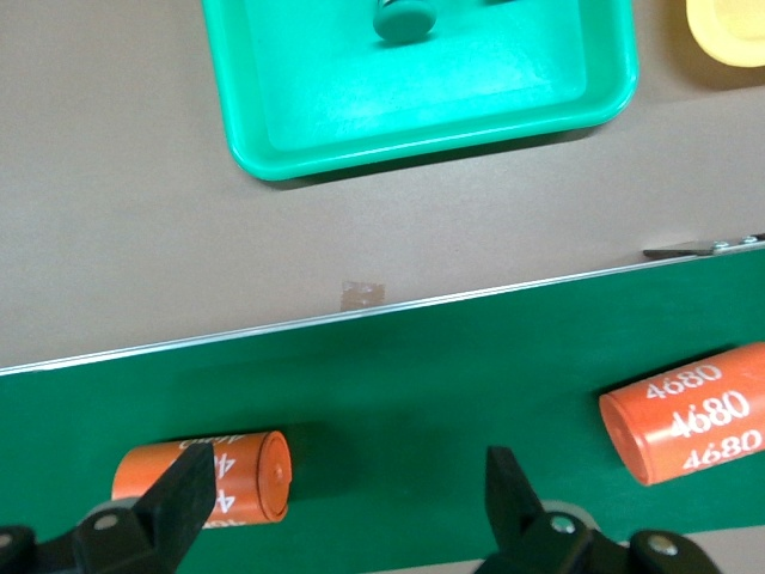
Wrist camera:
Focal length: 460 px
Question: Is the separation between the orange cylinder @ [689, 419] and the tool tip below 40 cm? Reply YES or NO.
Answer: YES.

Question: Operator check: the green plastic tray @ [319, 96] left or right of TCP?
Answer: Left.

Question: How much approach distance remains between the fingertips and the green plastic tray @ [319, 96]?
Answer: 6.4 in.

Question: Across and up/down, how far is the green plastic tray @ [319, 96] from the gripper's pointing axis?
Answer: 1.2 in to the left; 6.7 in up.

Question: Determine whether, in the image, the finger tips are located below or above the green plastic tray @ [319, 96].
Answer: Below.

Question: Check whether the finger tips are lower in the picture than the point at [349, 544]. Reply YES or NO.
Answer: NO.

